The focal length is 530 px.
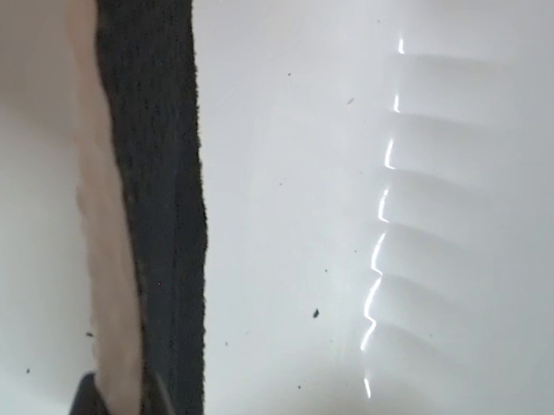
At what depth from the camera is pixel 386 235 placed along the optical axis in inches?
9.74

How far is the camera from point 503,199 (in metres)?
0.220

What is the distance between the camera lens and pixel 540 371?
0.768ft

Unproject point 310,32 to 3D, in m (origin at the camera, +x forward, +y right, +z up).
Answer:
(0.186, 0.011, 0.057)

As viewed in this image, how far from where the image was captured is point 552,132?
0.670 ft

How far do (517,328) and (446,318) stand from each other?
2.4 cm

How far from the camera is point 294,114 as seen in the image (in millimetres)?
192

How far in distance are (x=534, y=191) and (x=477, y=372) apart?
0.073 meters

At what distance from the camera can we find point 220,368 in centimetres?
20.5

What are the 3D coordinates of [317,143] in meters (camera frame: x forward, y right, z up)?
(0.207, 0.013, 0.023)

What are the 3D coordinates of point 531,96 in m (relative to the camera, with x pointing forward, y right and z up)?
(0.203, 0.080, 0.037)

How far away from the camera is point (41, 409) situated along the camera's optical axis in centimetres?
15.1

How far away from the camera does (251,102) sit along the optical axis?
0.175m

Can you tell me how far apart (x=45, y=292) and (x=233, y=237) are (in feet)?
0.227

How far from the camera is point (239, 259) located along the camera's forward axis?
0.640 ft
